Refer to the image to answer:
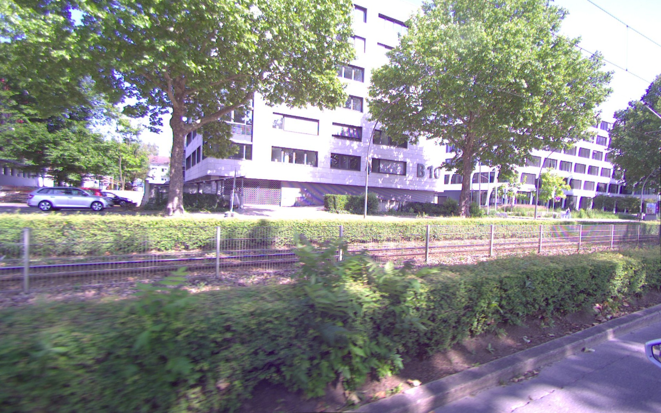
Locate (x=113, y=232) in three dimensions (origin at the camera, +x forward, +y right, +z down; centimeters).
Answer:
(777, -504, 51)

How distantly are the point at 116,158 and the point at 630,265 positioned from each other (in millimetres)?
50988

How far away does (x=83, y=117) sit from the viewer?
37.5 metres

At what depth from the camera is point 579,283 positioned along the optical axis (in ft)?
14.3

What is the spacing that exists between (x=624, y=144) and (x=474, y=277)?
7012 centimetres

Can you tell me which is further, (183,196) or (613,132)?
(613,132)

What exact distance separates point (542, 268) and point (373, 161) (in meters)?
38.3

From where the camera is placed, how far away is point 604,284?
468 cm

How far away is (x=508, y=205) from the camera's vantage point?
189 ft

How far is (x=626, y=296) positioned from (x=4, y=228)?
11316mm

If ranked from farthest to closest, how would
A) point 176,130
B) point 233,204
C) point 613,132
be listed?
point 613,132 > point 233,204 > point 176,130

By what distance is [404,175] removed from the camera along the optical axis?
42722mm

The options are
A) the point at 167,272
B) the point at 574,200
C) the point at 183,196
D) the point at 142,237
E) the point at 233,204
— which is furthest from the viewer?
the point at 574,200

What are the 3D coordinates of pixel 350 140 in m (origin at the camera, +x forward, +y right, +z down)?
(38.72, 1.99, -7.56)

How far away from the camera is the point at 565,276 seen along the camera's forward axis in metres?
4.16

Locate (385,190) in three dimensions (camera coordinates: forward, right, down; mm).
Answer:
(42096, 6522, -2236)

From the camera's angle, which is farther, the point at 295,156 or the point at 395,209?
the point at 295,156

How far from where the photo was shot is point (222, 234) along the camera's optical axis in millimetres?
9004

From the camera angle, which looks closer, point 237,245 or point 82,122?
point 237,245

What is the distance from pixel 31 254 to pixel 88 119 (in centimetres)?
3677

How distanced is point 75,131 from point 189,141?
1187 centimetres

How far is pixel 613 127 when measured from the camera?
61.9 m

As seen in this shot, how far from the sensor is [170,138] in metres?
19.2
